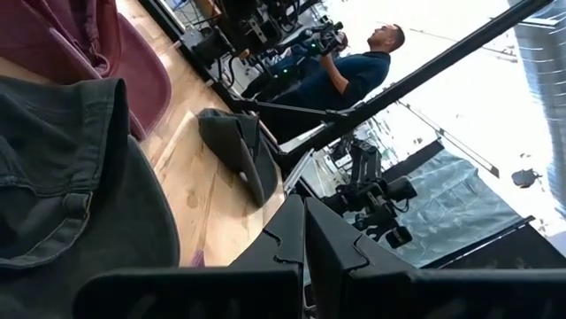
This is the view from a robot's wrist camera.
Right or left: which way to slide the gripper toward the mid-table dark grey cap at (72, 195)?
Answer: Left
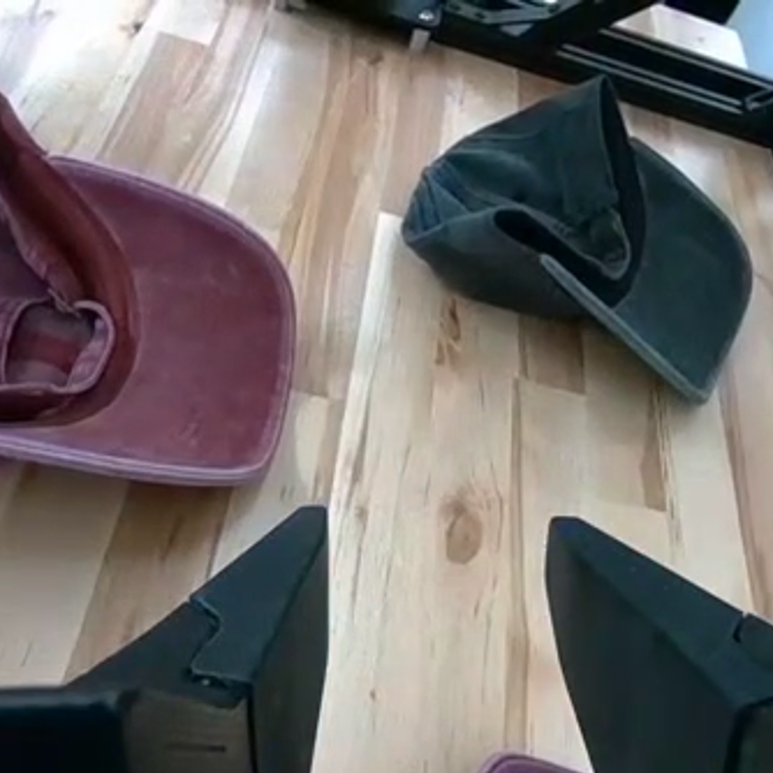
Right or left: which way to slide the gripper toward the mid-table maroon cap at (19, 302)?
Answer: Left
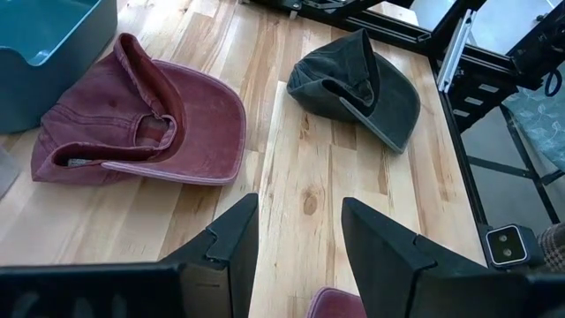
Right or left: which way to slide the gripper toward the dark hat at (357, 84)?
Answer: Right
